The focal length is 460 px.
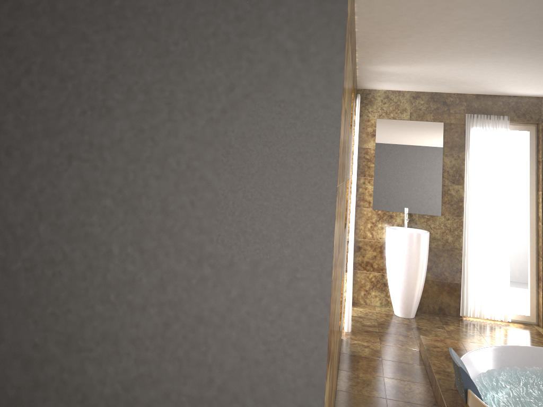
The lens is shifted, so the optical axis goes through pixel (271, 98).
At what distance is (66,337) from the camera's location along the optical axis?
1.88 m

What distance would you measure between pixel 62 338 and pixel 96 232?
1.45 ft

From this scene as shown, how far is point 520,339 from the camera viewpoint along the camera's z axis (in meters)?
4.48

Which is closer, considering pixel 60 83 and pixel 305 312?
pixel 305 312

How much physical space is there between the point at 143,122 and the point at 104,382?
1.05 m

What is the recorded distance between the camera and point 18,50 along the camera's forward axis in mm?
2144

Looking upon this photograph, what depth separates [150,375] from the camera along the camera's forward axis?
70.8 inches

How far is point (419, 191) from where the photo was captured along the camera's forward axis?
5310 mm

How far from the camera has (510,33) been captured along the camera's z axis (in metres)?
3.11

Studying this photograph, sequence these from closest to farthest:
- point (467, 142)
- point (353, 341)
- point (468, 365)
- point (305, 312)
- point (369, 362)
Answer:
point (305, 312) < point (468, 365) < point (369, 362) < point (353, 341) < point (467, 142)

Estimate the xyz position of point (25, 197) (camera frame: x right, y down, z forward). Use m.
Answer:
(-1.08, 0.44, 2.02)

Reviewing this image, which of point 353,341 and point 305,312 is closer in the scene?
point 305,312

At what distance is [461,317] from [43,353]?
15.0 feet

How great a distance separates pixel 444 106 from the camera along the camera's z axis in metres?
5.41

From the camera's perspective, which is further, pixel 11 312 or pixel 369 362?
pixel 369 362

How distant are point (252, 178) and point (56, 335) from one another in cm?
105

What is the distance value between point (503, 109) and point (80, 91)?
15.7 feet

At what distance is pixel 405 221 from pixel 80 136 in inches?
165

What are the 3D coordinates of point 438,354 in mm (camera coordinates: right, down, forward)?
(1312, 2014, 3594)

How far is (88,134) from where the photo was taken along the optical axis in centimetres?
201

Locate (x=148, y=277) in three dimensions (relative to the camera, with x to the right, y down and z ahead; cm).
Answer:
(-50, 73, 186)

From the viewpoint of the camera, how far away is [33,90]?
82.5 inches

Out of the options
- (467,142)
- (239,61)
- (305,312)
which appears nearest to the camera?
(305,312)
